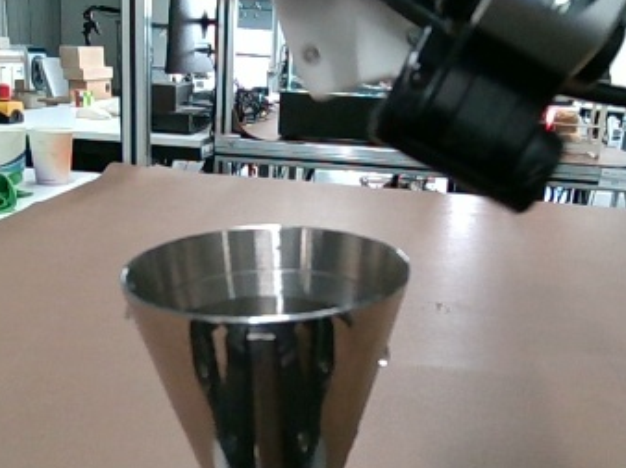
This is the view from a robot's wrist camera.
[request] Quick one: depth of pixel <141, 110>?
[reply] 1257 millimetres
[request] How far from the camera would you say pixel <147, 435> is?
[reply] 411 millimetres
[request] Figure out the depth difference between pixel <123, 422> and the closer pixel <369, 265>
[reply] 295 millimetres
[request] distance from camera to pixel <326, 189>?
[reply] 1212 millimetres
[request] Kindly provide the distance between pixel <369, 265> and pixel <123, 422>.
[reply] 337 millimetres
